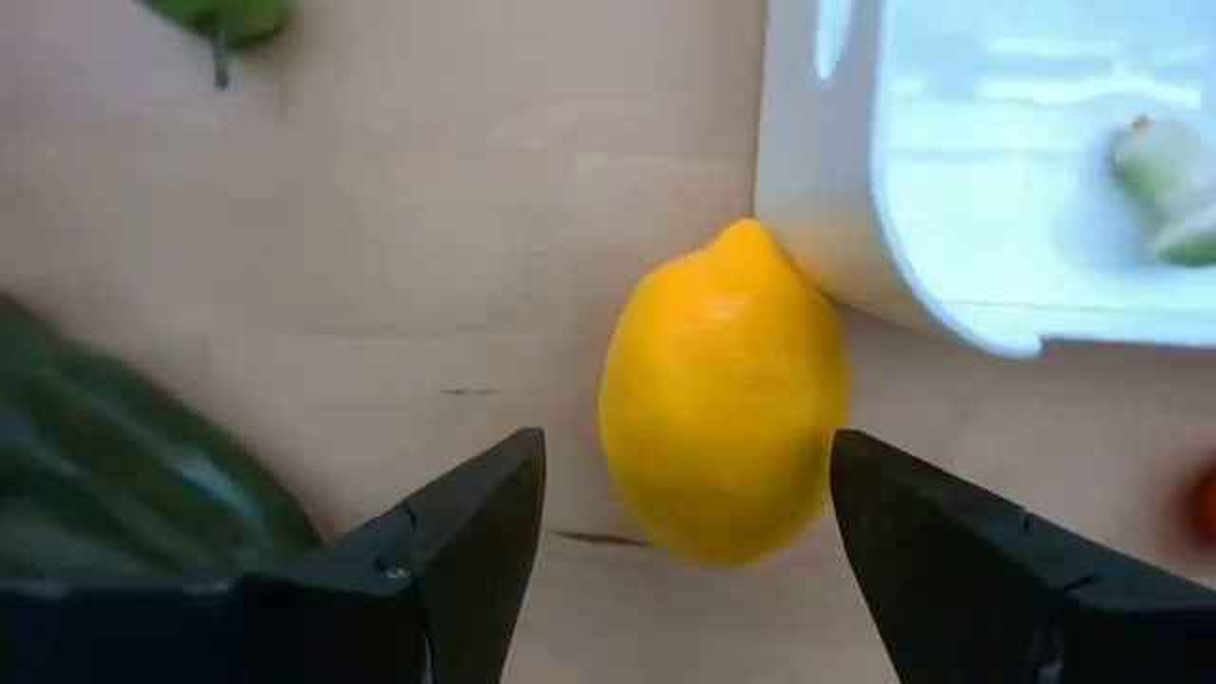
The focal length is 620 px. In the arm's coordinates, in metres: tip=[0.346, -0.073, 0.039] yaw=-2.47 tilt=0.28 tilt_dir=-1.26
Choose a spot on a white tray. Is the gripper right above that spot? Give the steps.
White tray: at (835, 209)
Where the gripper would land: (662, 444)
Offset right in the image ≈ 0.030 m
Offset up in the image ≈ 0.044 m
Image right, in the arm's axes = (cos(yaw), sin(yaw)) = (cos(-2.47), sin(-2.47)) = (-0.783, -0.622)
Image up, in the arm's axes = (-sin(yaw), cos(yaw)) = (0.622, -0.783)
Move = offset right × image right + offset up × image up = 0.030 × (-0.783, -0.622) + 0.044 × (0.622, -0.783) = (0.004, -0.053) m
New position = tip + move = (0.346, -0.073) + (0.004, -0.053) = (0.350, -0.126) m
Length of the move = √(0.004² + (-0.053)²) = 0.053 m
Lined up (within 0.02 m)? 0.053 ≥ 0.02, so no
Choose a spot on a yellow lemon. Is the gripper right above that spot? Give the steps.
Yellow lemon: at (722, 388)
Where the gripper would land: (662, 444)
Offset right in the image ≈ 0.012 m
Offset up in the image ≈ 0.011 m
Image right, in the arm's axes = (cos(yaw), sin(yaw)) = (cos(-2.47), sin(-2.47)) = (-0.783, -0.622)
Image up, in the arm's axes = (-sin(yaw), cos(yaw)) = (0.622, -0.783)
Move = offset right × image right + offset up × image up = 0.012 × (-0.783, -0.622) + 0.011 × (0.622, -0.783) = (-0.003, -0.016) m
New position = tip + move = (0.346, -0.073) + (-0.003, -0.016) = (0.343, -0.089) m
Length of the move = √((-0.003)² + (-0.016)²) = 0.016 m
Lined up (within 0.02 m)? 0.016 < 0.02, so yes
